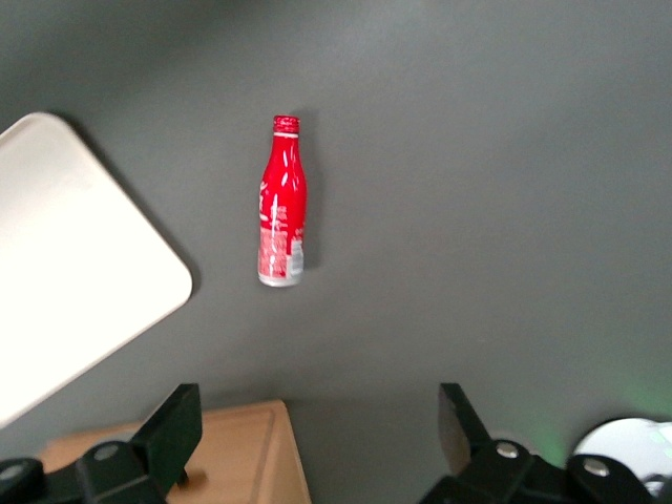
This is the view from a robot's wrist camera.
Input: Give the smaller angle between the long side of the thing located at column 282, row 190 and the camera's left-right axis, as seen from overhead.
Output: 87 deg
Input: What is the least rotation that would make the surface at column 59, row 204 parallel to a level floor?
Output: 0 deg
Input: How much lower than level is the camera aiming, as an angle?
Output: 74 deg
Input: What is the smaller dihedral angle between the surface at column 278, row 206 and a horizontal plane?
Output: 3 deg
